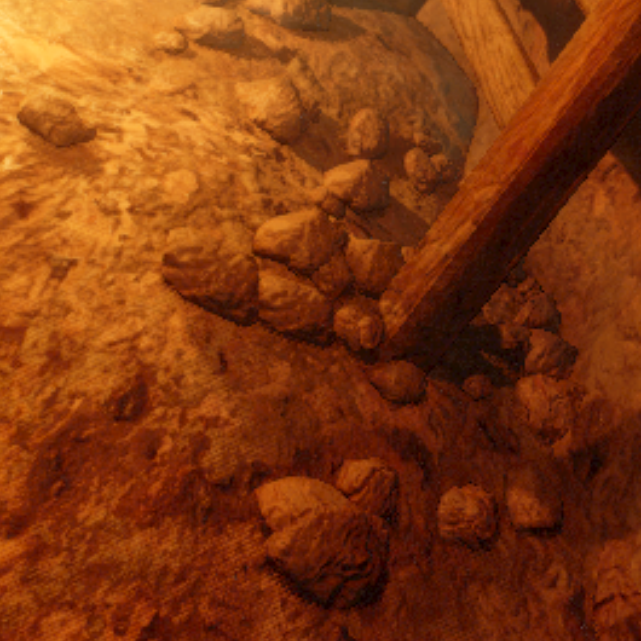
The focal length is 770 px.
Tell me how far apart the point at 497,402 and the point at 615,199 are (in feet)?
3.52

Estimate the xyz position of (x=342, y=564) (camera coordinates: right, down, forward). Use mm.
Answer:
(80, 642, 2220)

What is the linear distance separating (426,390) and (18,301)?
4.39 ft

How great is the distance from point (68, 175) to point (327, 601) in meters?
1.59

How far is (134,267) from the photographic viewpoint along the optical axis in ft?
8.44

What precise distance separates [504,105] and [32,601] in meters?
2.05

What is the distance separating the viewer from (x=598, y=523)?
2.60 m

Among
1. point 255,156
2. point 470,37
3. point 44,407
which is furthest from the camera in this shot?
point 255,156

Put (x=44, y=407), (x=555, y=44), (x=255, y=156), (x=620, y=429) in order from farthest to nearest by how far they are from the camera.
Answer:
(x=555, y=44)
(x=255, y=156)
(x=620, y=429)
(x=44, y=407)

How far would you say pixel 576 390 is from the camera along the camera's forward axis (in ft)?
9.79

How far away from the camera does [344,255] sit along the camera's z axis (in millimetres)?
2938

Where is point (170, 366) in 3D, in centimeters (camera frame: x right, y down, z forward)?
(-41, 12, 241)

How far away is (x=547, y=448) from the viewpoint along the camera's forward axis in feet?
9.76

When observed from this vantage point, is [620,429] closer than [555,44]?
Yes

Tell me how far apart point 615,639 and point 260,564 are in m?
1.05

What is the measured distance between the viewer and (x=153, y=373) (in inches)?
94.9

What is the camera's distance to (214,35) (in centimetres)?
374

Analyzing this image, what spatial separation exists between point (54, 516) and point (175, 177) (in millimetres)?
1258

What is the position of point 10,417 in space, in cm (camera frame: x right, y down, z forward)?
(-77, 23, 225)

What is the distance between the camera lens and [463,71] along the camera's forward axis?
4464mm

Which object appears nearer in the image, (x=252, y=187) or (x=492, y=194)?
(x=492, y=194)

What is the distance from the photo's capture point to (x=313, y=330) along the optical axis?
261 centimetres

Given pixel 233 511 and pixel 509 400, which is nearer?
pixel 233 511
